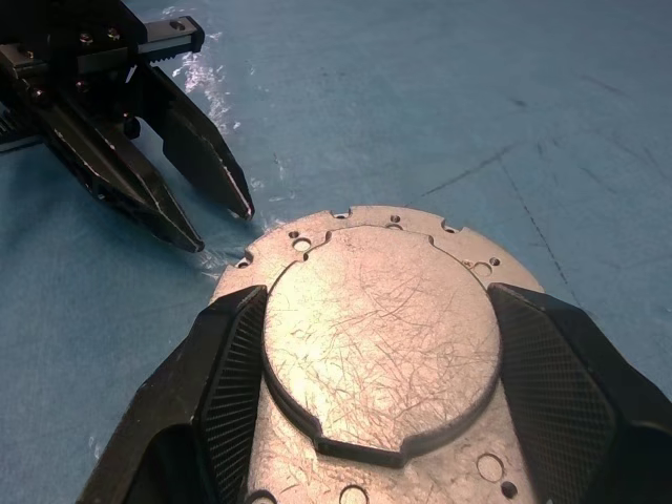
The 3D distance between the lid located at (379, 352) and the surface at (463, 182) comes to thirteen centimetres.
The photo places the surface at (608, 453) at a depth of six centimetres.
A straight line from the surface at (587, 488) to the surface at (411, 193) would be fourteen centimetres long.
